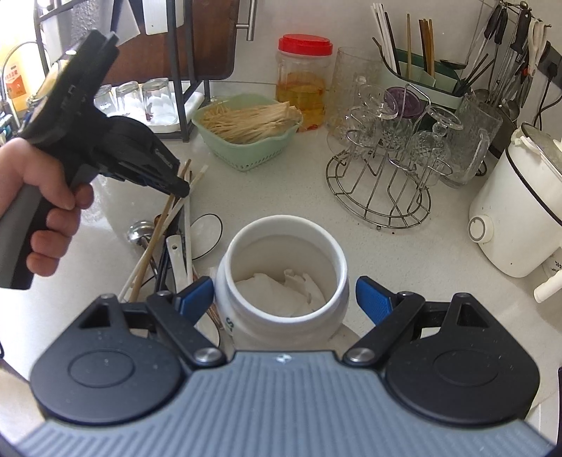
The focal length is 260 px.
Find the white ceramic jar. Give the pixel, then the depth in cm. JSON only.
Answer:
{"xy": [284, 246], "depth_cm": 15.7}

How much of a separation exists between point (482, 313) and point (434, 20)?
1.780 ft

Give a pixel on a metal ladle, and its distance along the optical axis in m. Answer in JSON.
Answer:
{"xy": [140, 231], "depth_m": 0.283}

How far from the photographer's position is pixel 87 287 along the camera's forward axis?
23.1cm

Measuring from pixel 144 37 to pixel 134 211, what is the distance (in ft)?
1.06

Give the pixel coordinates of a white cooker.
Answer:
(516, 218)

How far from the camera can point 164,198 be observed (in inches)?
12.89

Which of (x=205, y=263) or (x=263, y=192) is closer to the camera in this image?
(x=205, y=263)

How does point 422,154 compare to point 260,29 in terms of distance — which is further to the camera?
point 260,29

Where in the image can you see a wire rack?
[379, 175]

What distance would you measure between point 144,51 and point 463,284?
0.64 meters

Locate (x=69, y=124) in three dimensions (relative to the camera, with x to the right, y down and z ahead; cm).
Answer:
(-14.4, -6.1, 12.1)

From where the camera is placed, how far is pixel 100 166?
16.1 cm

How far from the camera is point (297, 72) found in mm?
383

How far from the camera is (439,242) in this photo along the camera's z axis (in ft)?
1.04

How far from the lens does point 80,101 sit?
0.403ft

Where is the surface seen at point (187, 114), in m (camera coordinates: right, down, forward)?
(-0.175, -0.183, 0.420)

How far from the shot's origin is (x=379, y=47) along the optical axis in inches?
14.35

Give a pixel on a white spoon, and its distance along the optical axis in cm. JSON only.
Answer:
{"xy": [175, 253], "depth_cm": 25.0}

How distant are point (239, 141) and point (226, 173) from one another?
0.05m

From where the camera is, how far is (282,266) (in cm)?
16.5

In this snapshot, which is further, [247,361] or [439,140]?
[439,140]
